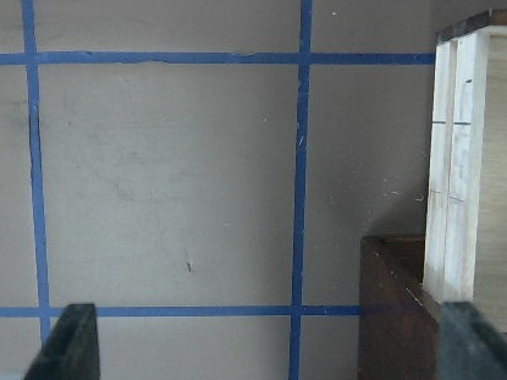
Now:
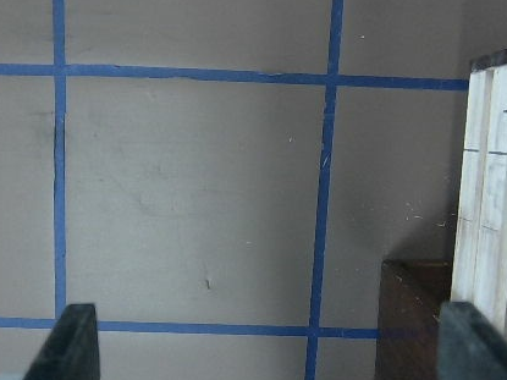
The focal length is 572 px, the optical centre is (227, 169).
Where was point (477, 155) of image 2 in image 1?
[444, 127]
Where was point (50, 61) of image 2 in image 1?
[21, 50]
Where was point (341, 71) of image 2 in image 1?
[313, 49]
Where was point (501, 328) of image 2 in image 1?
[472, 298]
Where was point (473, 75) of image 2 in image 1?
[439, 47]
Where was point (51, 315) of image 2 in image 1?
[35, 303]
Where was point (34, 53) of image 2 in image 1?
[5, 42]
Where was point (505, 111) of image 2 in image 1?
[467, 81]
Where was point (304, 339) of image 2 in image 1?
[287, 317]
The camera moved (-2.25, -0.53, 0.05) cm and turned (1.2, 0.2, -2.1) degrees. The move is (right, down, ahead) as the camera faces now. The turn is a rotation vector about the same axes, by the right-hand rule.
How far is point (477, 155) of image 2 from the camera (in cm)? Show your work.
In image 1: (444, 127)
Lens distortion: small
Without the rotation = (444, 127) rotated by (-1.2, -0.2, 2.1) degrees = (443, 147)
Shift in x = 443 - 477 = -34 px
Pixels from centre = 443 - 227 = 216 px
Depth = (focal length · move right - pixels from centre · move ahead) / shift = (572 · (-2.25) - 216 · 0.05) / (-34) = (-1287 - 10.8) / (-34) = -1297.8 / (-34) = 38.2 cm
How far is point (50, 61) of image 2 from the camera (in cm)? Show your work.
In image 1: (21, 50)
Lens distortion: small
Without the rotation = (21, 50) rotated by (-1.2, -0.2, 2.1) degrees = (24, 55)
Shift in x = 24 - 50 = -26 px
Pixels from centre = 24 - 227 = -203 px
Depth = (focal length · move right - pixels from centre · move ahead) / shift = (572 · (-2.25) - (-203) · 0.05) / (-26) = (-1287 - (-10.15)) / (-26) = -1276.85 / (-26) = 49.1 cm
